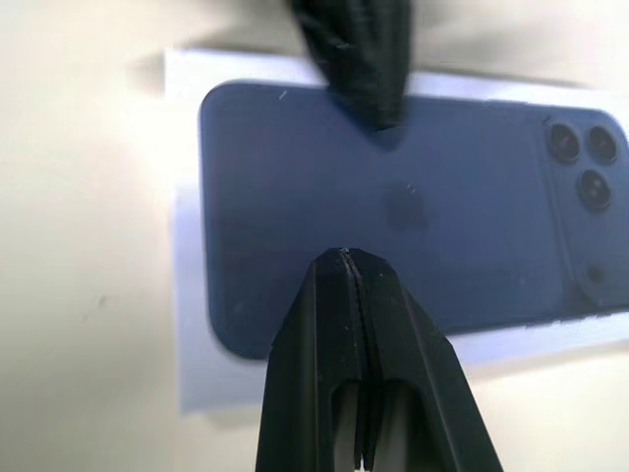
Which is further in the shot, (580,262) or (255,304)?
(580,262)

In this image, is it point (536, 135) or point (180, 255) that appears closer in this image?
point (180, 255)

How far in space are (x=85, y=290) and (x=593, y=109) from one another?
18.7cm

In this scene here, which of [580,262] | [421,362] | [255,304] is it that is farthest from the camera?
[580,262]

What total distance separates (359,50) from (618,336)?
123mm

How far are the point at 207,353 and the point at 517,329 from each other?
8.9cm

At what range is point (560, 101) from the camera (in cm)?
14.2

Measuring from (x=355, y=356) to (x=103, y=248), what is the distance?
0.285 ft

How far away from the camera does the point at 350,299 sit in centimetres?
7.2

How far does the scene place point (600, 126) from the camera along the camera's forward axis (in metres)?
0.14

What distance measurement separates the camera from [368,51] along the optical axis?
0.10m

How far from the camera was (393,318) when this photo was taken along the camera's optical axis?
0.07 m

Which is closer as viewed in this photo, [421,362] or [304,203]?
[421,362]

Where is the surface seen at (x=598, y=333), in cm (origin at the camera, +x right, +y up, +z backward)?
(9.3, -3.2, -12.3)

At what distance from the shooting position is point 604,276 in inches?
5.11

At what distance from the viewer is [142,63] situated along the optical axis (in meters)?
0.13

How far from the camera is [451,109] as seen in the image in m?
0.12

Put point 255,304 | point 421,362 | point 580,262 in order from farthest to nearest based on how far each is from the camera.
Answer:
point 580,262, point 255,304, point 421,362

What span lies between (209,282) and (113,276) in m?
0.04

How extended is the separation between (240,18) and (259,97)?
0.171 ft

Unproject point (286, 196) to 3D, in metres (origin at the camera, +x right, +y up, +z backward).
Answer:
(-0.006, 0.010, -0.101)

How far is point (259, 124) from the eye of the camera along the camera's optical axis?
103mm

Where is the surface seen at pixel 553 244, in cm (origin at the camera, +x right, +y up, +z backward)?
(8.0, -0.3, -12.6)
